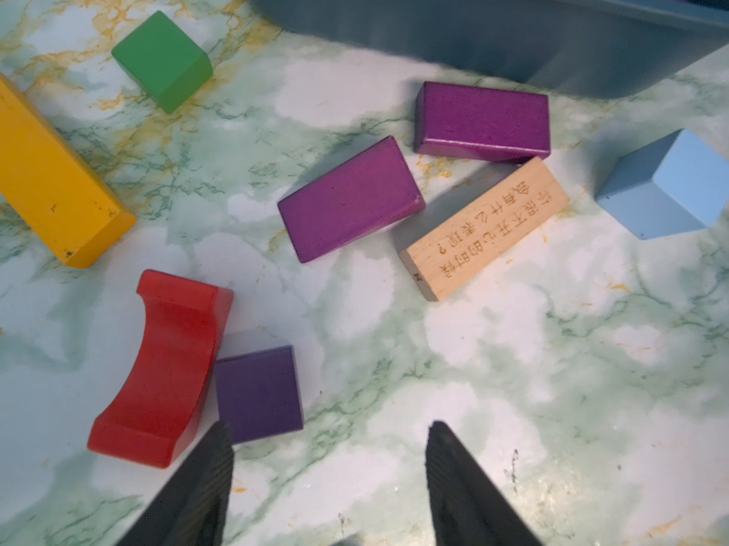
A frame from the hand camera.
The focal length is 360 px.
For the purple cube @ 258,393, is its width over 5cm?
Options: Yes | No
No
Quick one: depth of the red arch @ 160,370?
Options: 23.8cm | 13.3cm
13.3cm
